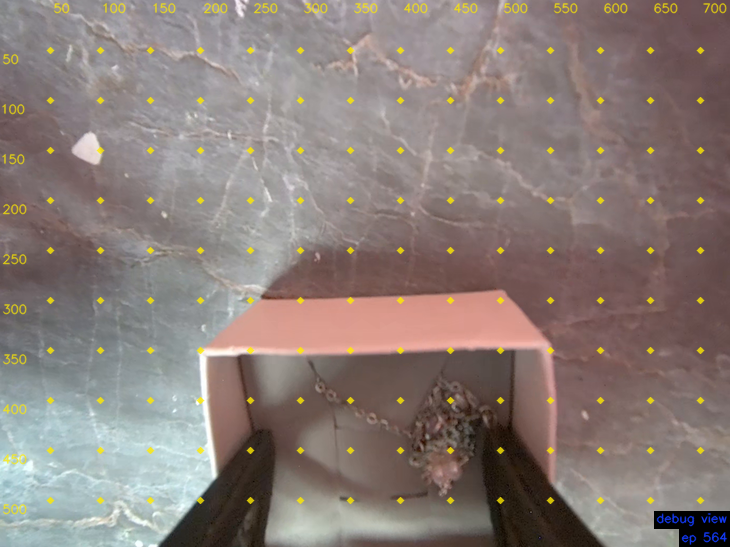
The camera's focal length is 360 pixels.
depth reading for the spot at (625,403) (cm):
10.6
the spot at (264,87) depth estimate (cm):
9.6
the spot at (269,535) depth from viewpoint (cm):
10.7
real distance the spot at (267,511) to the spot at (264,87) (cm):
10.6
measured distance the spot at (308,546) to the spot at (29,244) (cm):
12.0
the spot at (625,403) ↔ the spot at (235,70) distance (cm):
14.3
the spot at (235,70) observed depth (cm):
9.5
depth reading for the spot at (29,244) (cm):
11.3
